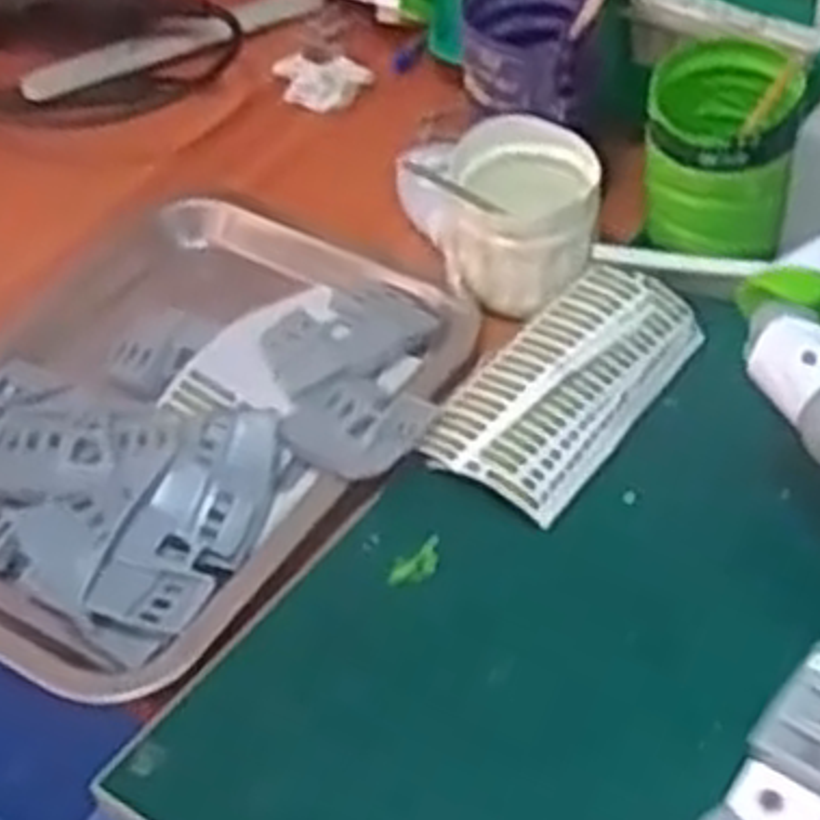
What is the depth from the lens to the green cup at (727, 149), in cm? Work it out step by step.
Opposite edges: (726, 38), (726, 260)
Physical size across the view: about 9.5 cm
Size in the image = 260 - 38 = 222 px
Focal length: about 1490 px
Depth = focal length * physical size / size in the image = 1490 * 9.5 / 222 = 63.8 cm
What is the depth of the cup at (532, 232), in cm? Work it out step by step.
Opposite edges: (522, 116), (522, 322)
Physical size across the view: about 9.1 cm
Size in the image = 322 - 116 = 206 px
Depth = focal length * physical size / size in the image = 1490 * 9.1 / 206 = 65.8 cm
